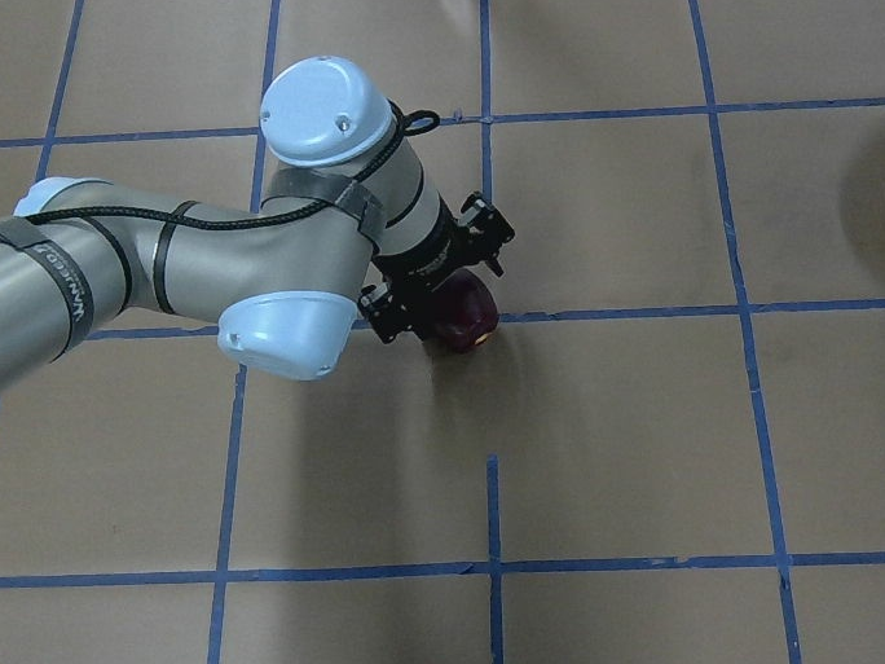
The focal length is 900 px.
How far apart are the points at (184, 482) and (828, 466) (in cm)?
58.4
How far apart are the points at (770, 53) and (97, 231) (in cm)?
76.2
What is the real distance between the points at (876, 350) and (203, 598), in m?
0.654
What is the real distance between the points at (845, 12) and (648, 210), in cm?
34.8
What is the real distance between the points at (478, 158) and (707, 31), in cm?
30.6
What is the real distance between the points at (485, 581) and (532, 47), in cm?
59.1
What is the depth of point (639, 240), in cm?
90.9
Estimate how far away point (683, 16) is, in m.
1.025
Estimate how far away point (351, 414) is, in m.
0.854
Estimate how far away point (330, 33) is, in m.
1.044
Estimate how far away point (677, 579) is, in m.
0.773
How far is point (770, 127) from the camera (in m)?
0.956
